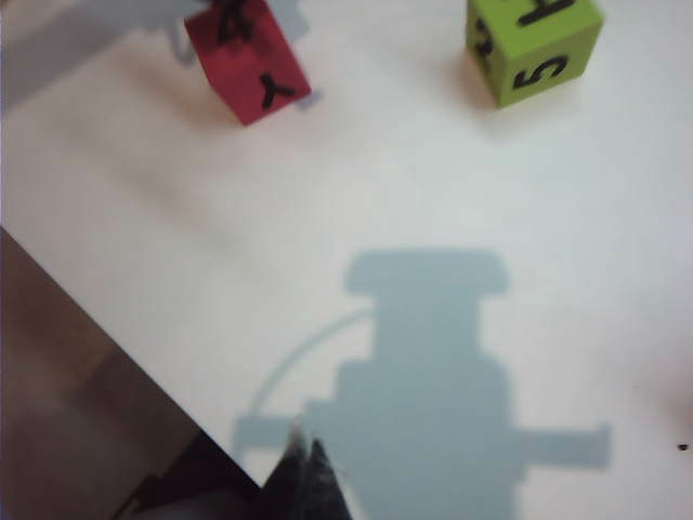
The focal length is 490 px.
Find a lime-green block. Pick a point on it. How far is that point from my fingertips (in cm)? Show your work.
Where the fingertips would meet: at (306, 450), depth ~ 9.6 cm
Lime-green block: at (531, 46), depth ~ 24.4 cm
Forward = object depth - fingertip depth = 24.4 - 9.6 = 14.8 cm
Right of the fingertips ~ 9.7 cm
Down from the fingertips ~ -14.2 cm
Distance = sqrt(forward**2 + right**2 + down**2) = sqrt(14.8**2 + 9.7**2 + (-14.2)**2) = 22.7 cm
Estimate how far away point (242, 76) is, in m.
0.280
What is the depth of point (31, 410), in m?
1.134
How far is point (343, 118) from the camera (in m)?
0.309
